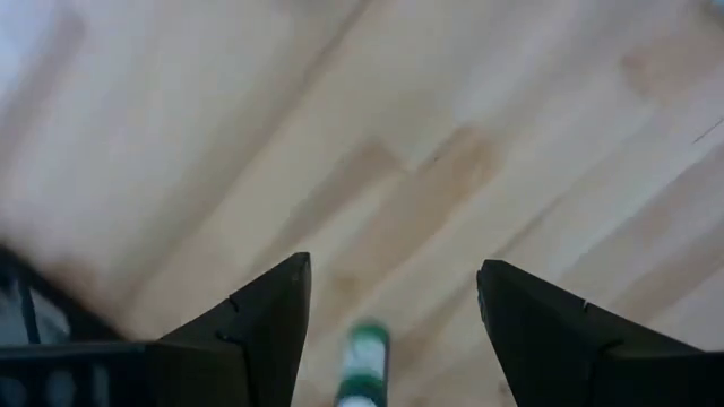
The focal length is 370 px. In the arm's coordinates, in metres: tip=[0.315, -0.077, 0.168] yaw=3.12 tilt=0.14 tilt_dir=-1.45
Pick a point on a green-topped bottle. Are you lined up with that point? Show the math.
Green-topped bottle: at (364, 362)
Spot straight below the gripper: (384, 186)
Gap right in the image ≈ -0.014 m
Gap up in the image ≈ -0.118 m
Image right, in the arm's axes = (cos(yaw), sin(yaw)) = (cos(3.12), sin(3.12)) = (-1.000, 0.022)
Image up, in the arm's axes = (-sin(yaw), cos(yaw)) = (-0.022, -1.000)
Move = gap right · image right + gap up · image up = -0.014 · (-1.000, 0.022) + (-0.118) · (-0.022, -1.000) = (0.017, 0.118) m
Target = tip + move = (0.315, -0.077) + (0.017, 0.118) = (0.332, 0.041) m
Distance to move = √(0.017² + 0.118²) = 0.119 m
Lined up (within 0.02 m)? 0.119 ≥ 0.02, so no
